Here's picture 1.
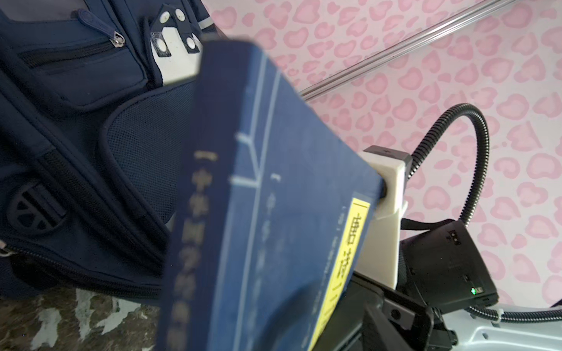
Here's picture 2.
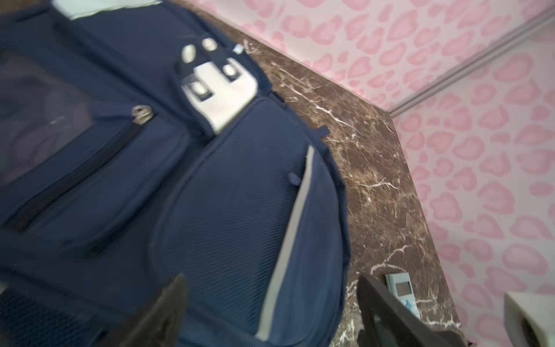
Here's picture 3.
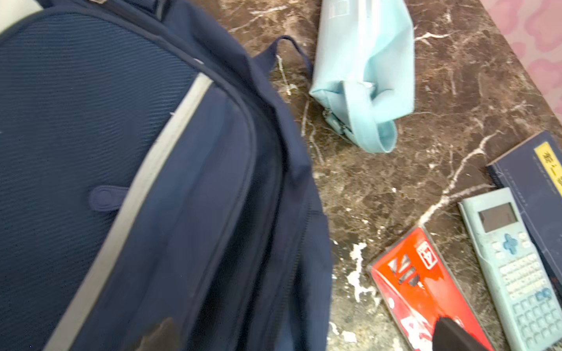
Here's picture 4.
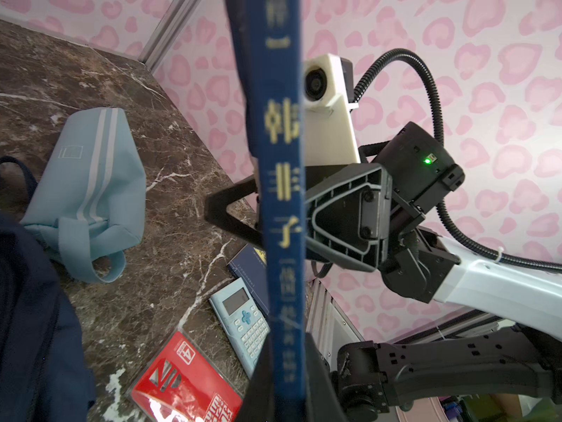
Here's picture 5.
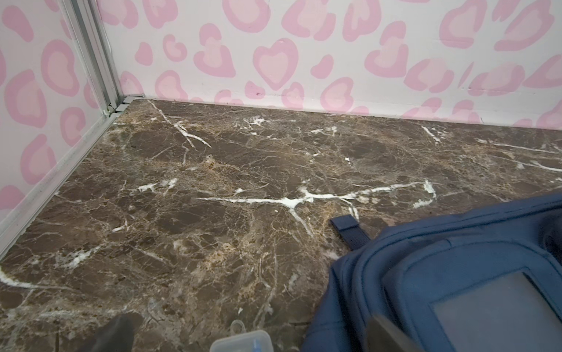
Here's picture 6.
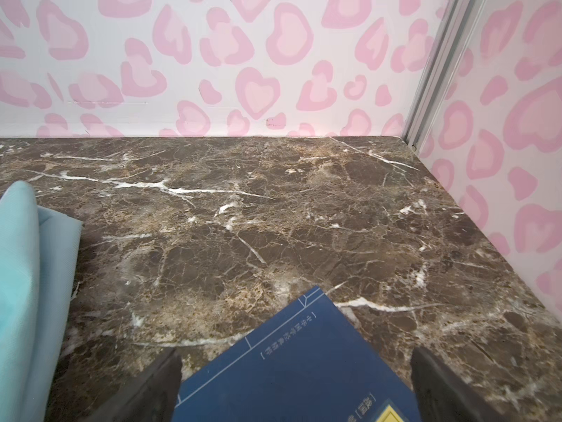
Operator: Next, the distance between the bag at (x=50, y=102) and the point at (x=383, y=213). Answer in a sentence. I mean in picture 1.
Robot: The distance from the bag at (x=50, y=102) to the point at (x=383, y=213) is 23.4 centimeters.
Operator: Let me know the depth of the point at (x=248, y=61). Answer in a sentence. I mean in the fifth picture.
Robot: The point at (x=248, y=61) appears at a camera distance of 41.4 centimeters.
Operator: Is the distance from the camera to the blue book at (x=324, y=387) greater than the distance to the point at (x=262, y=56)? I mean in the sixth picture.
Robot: No.
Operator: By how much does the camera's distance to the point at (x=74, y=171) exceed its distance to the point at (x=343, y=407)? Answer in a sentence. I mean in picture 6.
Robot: Along the optical axis, the point at (x=74, y=171) lies beyond the point at (x=343, y=407) by 18.4 centimeters.
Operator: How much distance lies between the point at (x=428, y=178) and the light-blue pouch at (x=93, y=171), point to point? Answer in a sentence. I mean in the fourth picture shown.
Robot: The actual distance between the point at (x=428, y=178) and the light-blue pouch at (x=93, y=171) is close to 36.3 centimeters.
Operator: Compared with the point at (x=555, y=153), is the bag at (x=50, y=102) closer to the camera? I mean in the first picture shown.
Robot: Yes.
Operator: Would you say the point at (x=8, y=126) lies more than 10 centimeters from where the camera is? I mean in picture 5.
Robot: Yes.
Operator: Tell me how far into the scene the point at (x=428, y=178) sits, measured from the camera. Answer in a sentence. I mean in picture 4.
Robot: From where the picture was taken, the point at (x=428, y=178) is about 21.5 centimeters away.
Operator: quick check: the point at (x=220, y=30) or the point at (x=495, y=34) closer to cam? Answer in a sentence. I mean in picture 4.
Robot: Weighing the point at (x=220, y=30) against the point at (x=495, y=34) for camera distance, the nearer is the point at (x=495, y=34).
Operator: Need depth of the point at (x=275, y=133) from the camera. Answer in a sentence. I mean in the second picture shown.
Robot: From where the picture was taken, the point at (x=275, y=133) is about 24.8 centimeters away.
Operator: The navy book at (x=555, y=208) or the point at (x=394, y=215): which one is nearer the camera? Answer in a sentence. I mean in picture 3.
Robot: Looking at the navy book at (x=555, y=208) and the point at (x=394, y=215), the camera sits closer to the point at (x=394, y=215).
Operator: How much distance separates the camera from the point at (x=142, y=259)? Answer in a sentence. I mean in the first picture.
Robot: The distance from the camera to the point at (x=142, y=259) is 22.9 centimeters.
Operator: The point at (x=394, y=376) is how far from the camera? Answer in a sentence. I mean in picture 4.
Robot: Measured from the camera, the point at (x=394, y=376) is 32.2 centimeters away.
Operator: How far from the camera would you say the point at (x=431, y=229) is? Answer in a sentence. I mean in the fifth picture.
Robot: The distance between the lens and the point at (x=431, y=229) is 19.8 centimeters.
